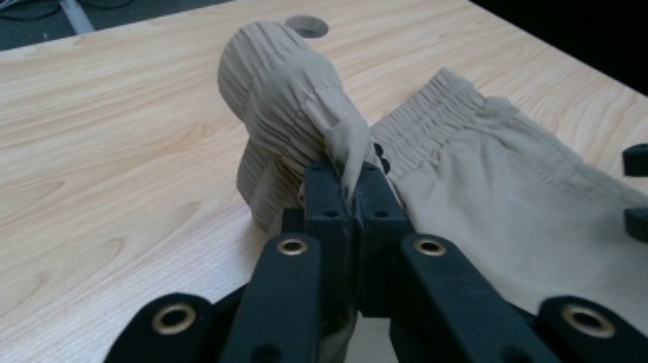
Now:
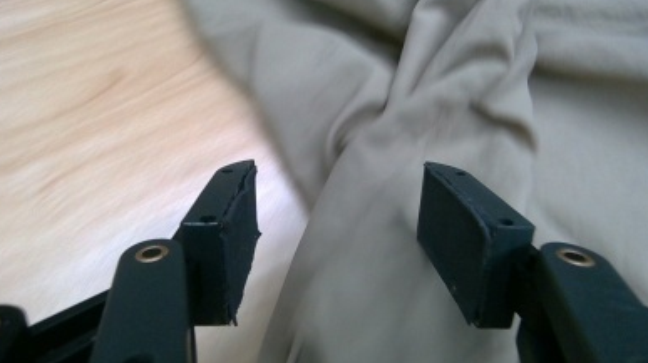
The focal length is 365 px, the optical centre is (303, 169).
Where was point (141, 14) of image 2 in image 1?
[69, 212]
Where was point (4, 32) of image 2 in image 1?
out of view
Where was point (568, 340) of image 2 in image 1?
on the gripper
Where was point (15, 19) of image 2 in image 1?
out of view
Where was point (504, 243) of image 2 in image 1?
on the gripper
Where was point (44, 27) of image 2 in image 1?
out of view
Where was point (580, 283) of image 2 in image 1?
on the gripper
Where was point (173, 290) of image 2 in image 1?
on the gripper
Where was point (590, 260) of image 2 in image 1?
on the gripper
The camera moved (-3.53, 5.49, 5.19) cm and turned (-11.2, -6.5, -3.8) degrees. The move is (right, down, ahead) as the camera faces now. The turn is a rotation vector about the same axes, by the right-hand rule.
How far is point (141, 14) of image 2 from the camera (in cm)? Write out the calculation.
Match in image 1: (69, 212)
Lens distortion: small
Corrected for the turn = (69, 212) rotated by (11.2, 6.5, 3.8) degrees = (124, 127)
Shift in y = 127 − 14 = 113 px
Pixels from centre = 127 − 169 = -42 px
Depth = (focal length × move down − pixels from centre × move ahead) ÷ shift = (365 × 5.49 − (-42) × 5.19) ÷ 113 = (2003.85 − (-217.98)) ÷ 113 = 2221.83 ÷ 113 = 19.7 cm
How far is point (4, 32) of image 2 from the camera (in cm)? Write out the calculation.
Match in image 1: out of view, so can't triangulate
Estimated depth ≈ 18.1 cm
